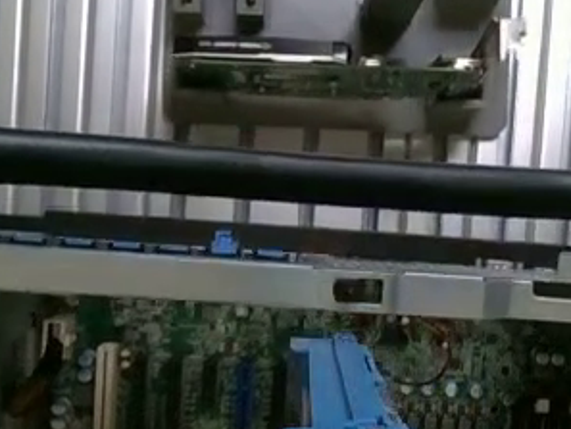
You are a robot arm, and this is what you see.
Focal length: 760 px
### So how far away from us is the motherboard at column 450, row 385 in this picture? Reply in plain English.
The distance between the camera and the motherboard at column 450, row 385 comes out to 0.442 m.

### Estimate how far the motherboard at column 450, row 385 lies from pixel column 183, row 118 in the physical scene. Reply in plain English.
distance from pixel column 183, row 118 to the motherboard at column 450, row 385 is roughly 0.227 m

### Camera-to-pixel column 512, row 243 range? Reply in plain English.
The distance from the camera to pixel column 512, row 243 is 0.448 m.

### Tell me the distance from the camera to pixel column 183, row 118. Reply in plain English.
The z-distance from the camera to pixel column 183, row 118 is 0.464 m.

### What is the true 3D distance from pixel column 512, row 243 to pixel column 85, row 424? Reply in plain English.
The distance from pixel column 512, row 243 to pixel column 85, row 424 is 0.277 m.

### Is pixel column 523, row 262 in excess of 1 m from the lens?
No.

### depth from camera for pixel column 341, row 233
Reply in plain English.
From where the picture was taken, pixel column 341, row 233 is about 0.454 m away.

### How far is pixel column 85, row 424 from me, looking through this camera? Reply in plain English.
Pixel column 85, row 424 is at a depth of 0.447 m.

